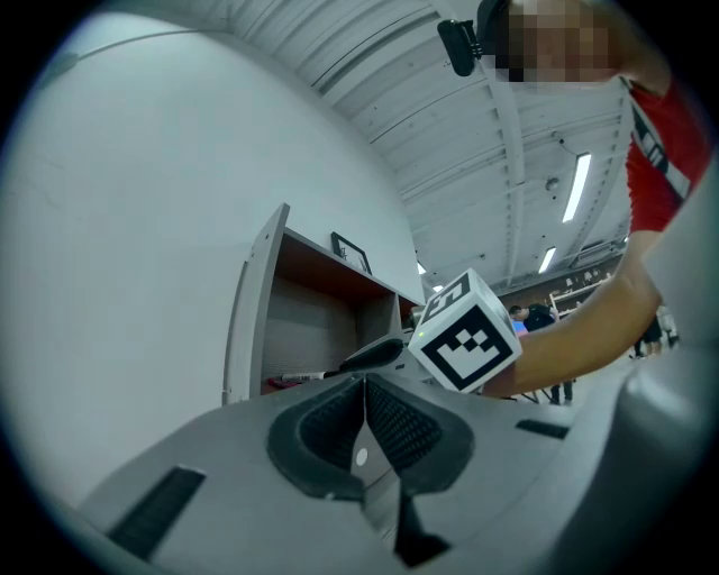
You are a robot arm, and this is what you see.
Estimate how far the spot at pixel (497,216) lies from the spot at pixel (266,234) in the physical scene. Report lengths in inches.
about 120.0 inches
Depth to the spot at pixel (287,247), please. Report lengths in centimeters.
about 24.0 centimeters
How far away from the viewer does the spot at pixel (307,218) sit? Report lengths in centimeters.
about 45.1 centimeters
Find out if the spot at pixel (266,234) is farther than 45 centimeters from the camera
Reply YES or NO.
NO
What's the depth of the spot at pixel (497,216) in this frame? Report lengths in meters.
about 2.065 meters
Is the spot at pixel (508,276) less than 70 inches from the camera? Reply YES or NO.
NO
